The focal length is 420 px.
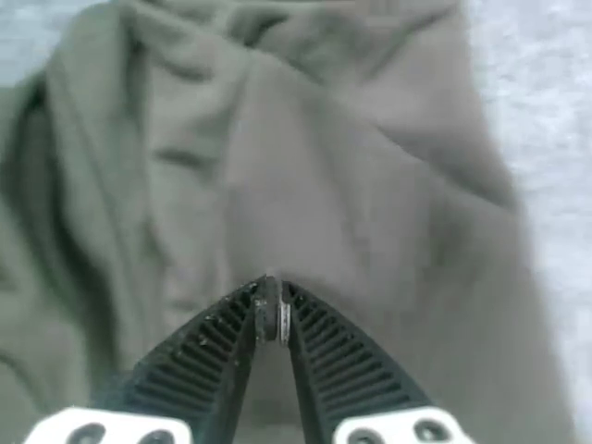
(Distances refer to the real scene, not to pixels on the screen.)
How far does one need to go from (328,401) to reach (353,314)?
0.058 m

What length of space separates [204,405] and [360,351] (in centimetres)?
3.7

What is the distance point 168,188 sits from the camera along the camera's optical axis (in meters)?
0.135

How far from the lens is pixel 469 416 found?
0.153 m

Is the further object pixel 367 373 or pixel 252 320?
pixel 252 320

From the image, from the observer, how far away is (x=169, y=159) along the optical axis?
13.6cm

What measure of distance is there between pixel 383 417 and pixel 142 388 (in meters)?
0.047

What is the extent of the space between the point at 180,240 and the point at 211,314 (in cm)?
3.5

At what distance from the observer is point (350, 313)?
0.140 metres

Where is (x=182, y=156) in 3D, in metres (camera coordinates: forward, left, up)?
(0.136, 0.039, 0.021)

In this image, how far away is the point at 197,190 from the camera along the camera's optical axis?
0.137 meters

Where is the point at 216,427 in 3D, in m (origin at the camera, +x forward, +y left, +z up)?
(0.081, 0.017, -0.040)

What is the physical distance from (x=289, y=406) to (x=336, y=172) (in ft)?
0.264

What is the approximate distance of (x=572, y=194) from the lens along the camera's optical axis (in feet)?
0.512

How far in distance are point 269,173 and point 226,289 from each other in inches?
1.60

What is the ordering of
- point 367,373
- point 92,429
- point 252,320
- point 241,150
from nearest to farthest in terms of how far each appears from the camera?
point 92,429 → point 367,373 → point 252,320 → point 241,150

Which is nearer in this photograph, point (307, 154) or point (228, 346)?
point (228, 346)

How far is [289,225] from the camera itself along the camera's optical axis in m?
0.136

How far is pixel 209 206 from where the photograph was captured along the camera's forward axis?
0.136 meters

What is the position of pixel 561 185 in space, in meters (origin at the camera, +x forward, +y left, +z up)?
(0.155, -0.095, 0.014)

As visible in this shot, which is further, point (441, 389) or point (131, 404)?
point (441, 389)

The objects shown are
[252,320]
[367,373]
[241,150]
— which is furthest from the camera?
[241,150]

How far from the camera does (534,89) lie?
148 millimetres
